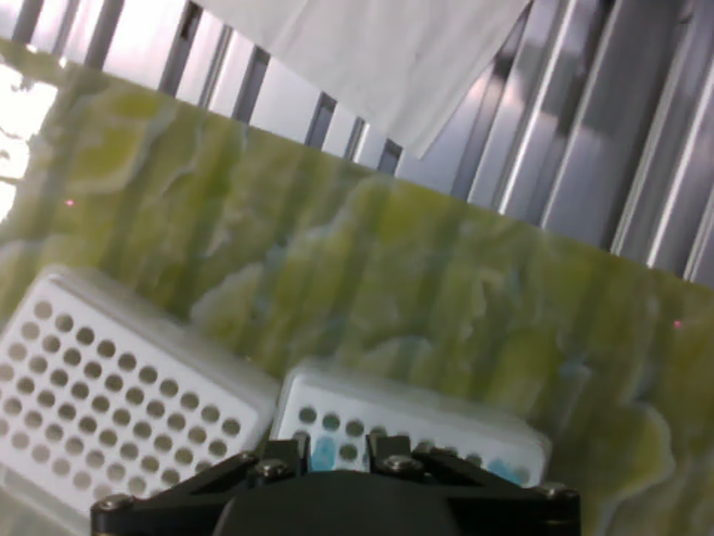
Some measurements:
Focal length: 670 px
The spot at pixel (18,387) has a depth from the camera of 29 cm.
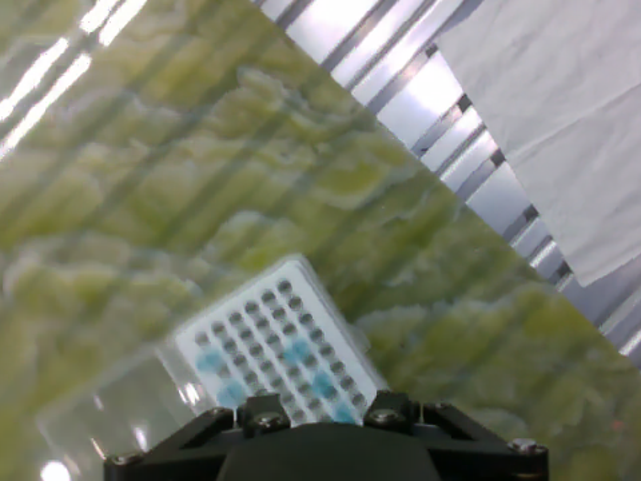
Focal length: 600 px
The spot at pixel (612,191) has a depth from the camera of 39 cm.
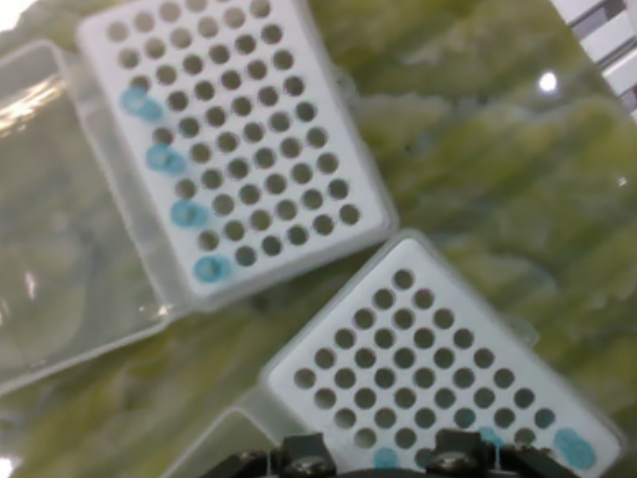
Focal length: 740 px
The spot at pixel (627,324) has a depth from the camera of 32 cm.
